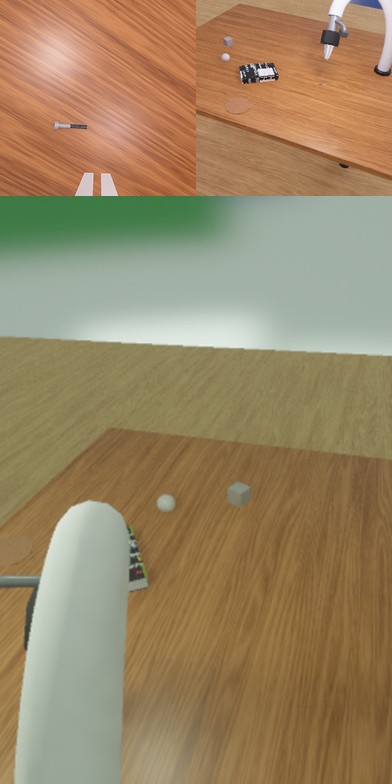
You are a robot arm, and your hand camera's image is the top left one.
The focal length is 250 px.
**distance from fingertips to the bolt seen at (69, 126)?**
13.5 centimetres

